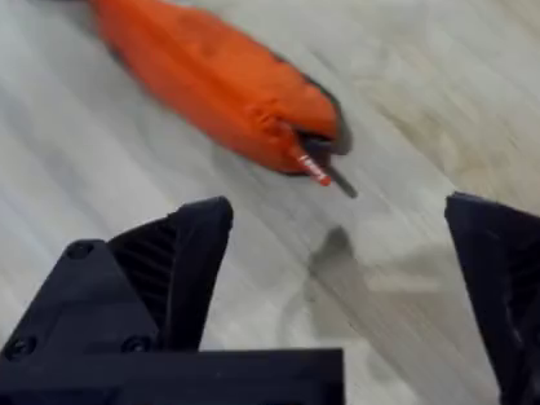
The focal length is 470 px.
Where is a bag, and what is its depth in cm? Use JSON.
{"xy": [208, 71], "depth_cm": 32.6}
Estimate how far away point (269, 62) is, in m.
0.357
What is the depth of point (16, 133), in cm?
44.0
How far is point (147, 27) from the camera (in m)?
0.335
